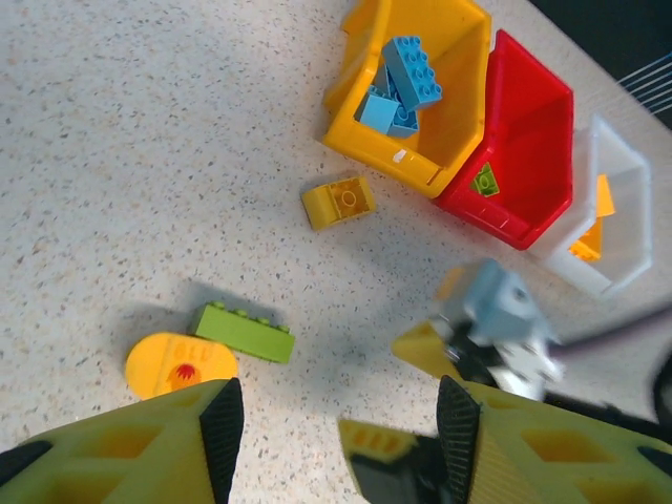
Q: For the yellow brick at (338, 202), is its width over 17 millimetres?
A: Yep
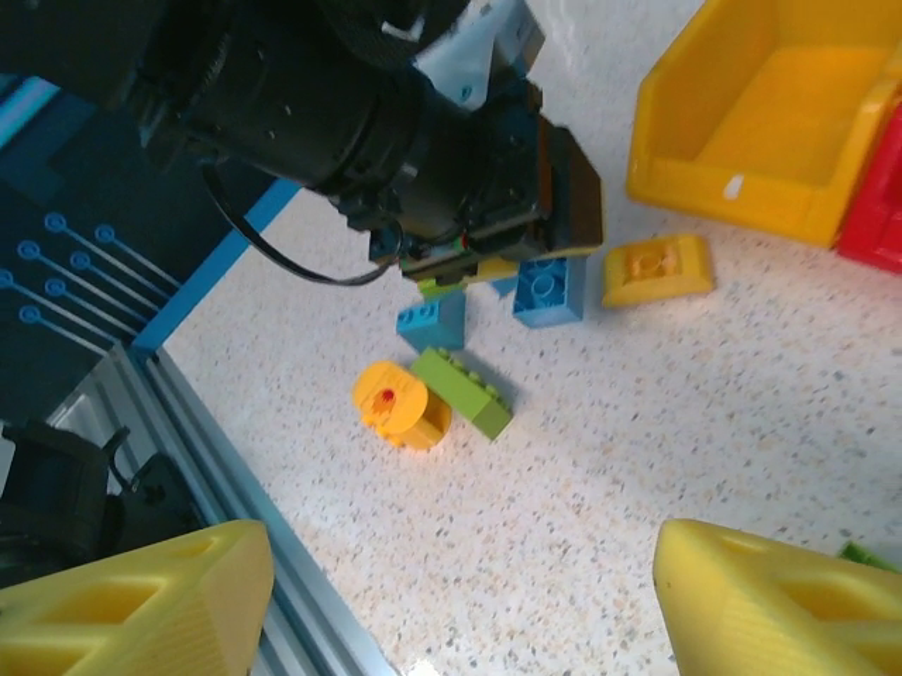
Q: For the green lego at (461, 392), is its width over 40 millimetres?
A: Nope
